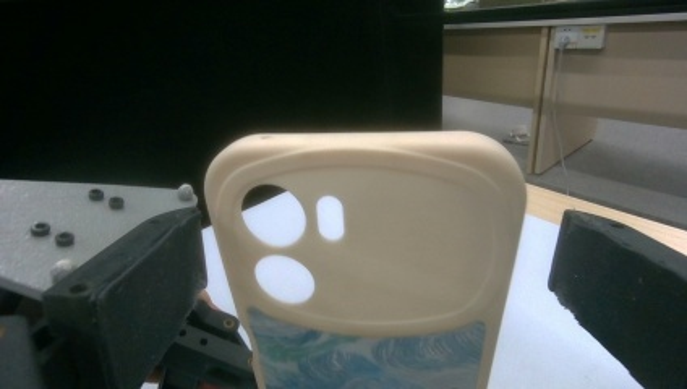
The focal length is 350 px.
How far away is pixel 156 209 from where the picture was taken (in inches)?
4.26

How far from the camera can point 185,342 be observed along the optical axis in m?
0.140

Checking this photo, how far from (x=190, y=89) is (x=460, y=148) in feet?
3.262

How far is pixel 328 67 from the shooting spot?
1.316 m

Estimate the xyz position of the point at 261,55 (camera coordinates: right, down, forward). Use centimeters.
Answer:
(-25.6, -43.5, 110.0)

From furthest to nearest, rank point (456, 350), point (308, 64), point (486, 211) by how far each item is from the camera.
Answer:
point (308, 64), point (456, 350), point (486, 211)

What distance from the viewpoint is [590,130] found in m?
1.917

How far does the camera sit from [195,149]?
958 millimetres

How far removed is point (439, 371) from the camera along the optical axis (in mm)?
90

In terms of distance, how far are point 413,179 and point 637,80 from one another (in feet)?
5.503

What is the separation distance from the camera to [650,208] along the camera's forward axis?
140.2 centimetres

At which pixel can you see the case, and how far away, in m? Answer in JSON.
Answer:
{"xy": [365, 252], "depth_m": 0.076}

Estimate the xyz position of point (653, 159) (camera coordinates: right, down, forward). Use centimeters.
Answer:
(153.2, -17.3, 172.7)

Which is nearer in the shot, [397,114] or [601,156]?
[397,114]

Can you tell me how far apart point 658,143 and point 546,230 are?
2.065 meters

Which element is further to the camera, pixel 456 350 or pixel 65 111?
pixel 65 111

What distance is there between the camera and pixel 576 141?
6.041ft
